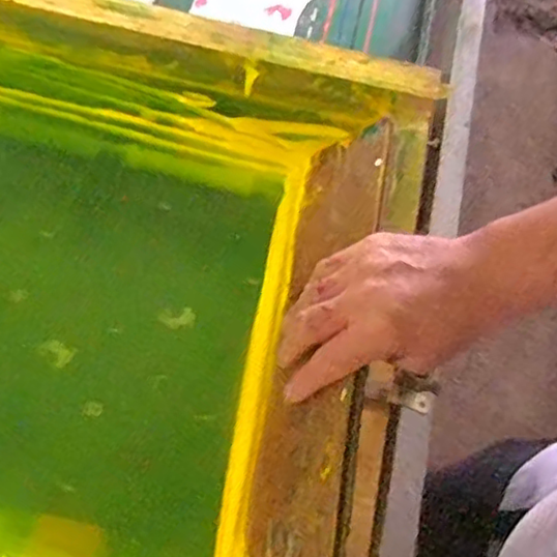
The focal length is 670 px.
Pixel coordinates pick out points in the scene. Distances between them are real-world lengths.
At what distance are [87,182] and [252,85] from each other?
187mm

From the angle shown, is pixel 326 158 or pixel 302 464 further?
pixel 326 158

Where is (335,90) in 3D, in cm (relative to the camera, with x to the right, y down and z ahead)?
(5.5, -17.9, 64.4)

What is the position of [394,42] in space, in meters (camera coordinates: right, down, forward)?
(0.128, -0.259, 0.744)

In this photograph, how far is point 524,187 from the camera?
1778 mm

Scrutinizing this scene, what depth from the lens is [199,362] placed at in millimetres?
543

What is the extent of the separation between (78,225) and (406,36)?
41.5 cm

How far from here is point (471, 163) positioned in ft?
5.952

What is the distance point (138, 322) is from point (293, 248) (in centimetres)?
14.4

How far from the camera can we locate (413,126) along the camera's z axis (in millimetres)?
616

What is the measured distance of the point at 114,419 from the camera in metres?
0.519

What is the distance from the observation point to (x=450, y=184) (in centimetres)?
67.3

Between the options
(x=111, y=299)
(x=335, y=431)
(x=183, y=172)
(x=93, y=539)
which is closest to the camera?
(x=335, y=431)

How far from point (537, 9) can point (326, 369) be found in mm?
2104

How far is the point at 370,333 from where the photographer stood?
1.393 ft

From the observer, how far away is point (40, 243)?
580 mm

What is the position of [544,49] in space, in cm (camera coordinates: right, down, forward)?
(77.7, -67.0, 198.5)

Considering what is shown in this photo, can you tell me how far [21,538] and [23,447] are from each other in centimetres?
6.6

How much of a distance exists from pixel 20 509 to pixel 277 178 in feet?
1.169

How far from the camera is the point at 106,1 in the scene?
2.129 ft

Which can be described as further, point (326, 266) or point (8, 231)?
point (8, 231)

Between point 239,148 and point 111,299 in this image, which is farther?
point 239,148

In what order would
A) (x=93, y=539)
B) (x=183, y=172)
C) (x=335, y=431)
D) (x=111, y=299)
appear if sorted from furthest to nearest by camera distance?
(x=183, y=172) → (x=111, y=299) → (x=93, y=539) → (x=335, y=431)
